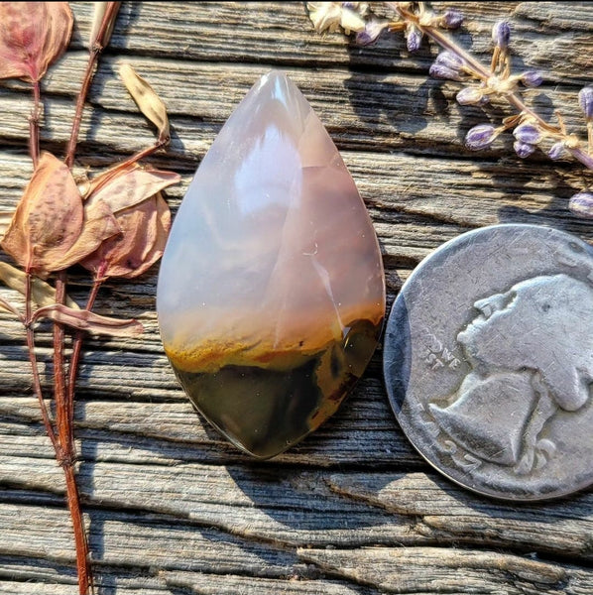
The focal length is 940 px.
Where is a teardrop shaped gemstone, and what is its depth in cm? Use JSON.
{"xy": [270, 277], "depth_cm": 7.8}
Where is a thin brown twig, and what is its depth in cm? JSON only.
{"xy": [35, 369], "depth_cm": 8.3}
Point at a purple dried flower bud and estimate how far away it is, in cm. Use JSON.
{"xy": [444, 72], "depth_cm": 8.4}
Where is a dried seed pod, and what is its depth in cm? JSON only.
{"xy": [146, 100], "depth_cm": 8.6}
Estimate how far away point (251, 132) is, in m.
0.08
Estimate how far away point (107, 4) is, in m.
0.09
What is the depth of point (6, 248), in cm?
8.3
